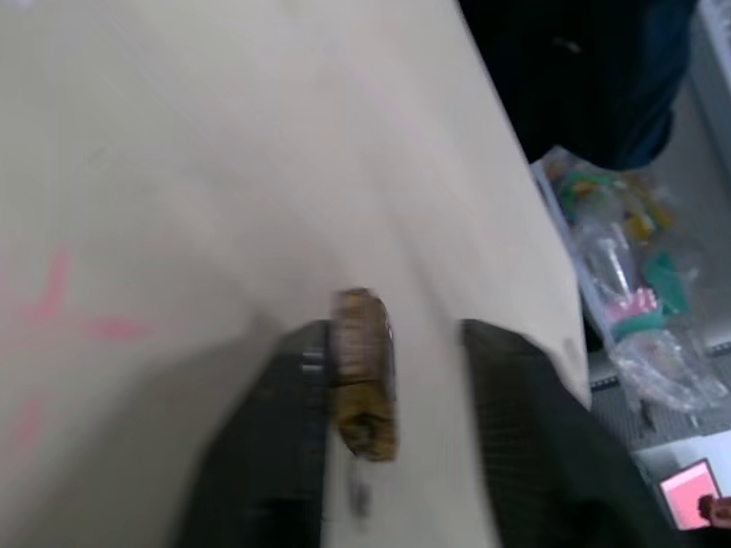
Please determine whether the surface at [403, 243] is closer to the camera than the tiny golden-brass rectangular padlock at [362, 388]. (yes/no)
No.

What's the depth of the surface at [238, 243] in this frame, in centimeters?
10.0

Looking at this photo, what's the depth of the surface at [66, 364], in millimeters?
63

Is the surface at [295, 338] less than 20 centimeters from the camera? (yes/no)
Yes.

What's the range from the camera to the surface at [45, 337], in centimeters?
6.2

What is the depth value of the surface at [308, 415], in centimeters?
7.0

